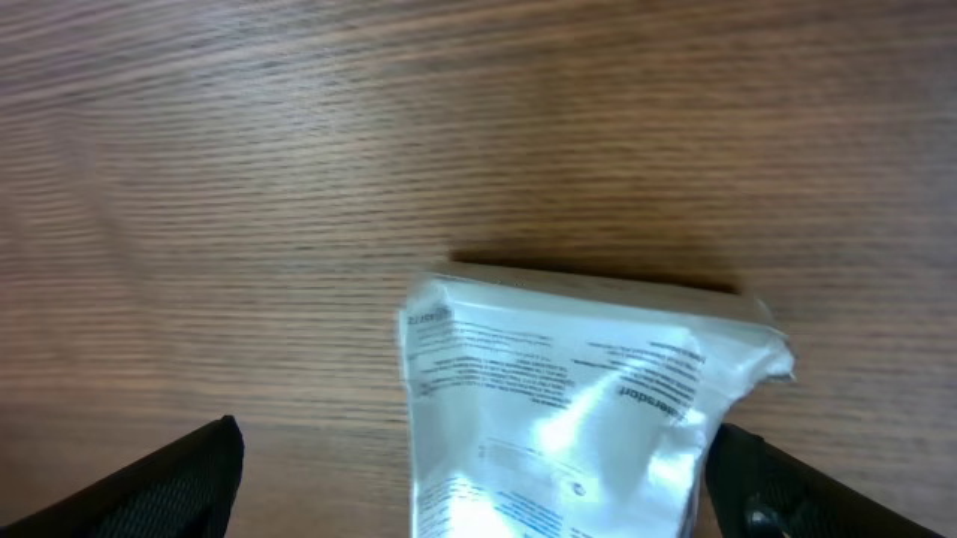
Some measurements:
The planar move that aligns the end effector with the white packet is 0.9in right and 0.3in up.
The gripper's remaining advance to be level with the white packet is 0.5in.
